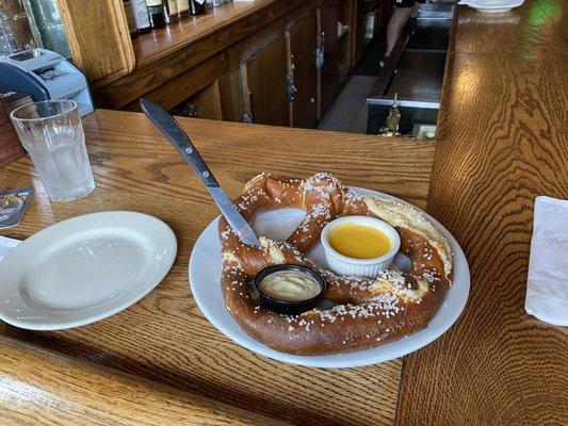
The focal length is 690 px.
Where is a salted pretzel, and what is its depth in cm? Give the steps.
Position in the image: (353, 295)
Edges: (223, 250), (447, 289)
Apparent size = sqrt((447 - 223)**2 + (289 - 250)**2) = 227 px
True size ~ 19.9 cm
Depth = focal length * true size / apparent size = 690 * 19.9 / 227 = 60.5 cm
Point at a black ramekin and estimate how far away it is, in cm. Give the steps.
Position in the image: (286, 304)
Edges: (255, 287), (323, 294)
Apparent size = sqrt((323 - 255)**2 + (294 - 287)**2) = 68 px
True size ~ 5.8 cm
Depth = focal length * true size / apparent size = 690 * 5.8 / 68 = 58.9 cm
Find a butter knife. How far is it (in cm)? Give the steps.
Position in the image: (198, 168)
Edges: (143, 98), (257, 246)
Apparent size = sqrt((257 - 143)**2 + (246 - 98)**2) = 187 px
True size ~ 19.6 cm
Depth = focal length * true size / apparent size = 690 * 19.6 / 187 = 72.3 cm
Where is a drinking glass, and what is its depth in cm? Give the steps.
Position in the image: (55, 147)
Edges: (36, 102), (78, 197)
Apparent size = sqrt((78 - 36)**2 + (197 - 102)**2) = 104 px
True size ~ 13.3 cm
Depth = focal length * true size / apparent size = 690 * 13.3 / 104 = 88.2 cm
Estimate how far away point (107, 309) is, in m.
0.649
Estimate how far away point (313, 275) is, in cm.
61.8
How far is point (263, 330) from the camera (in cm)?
56.9
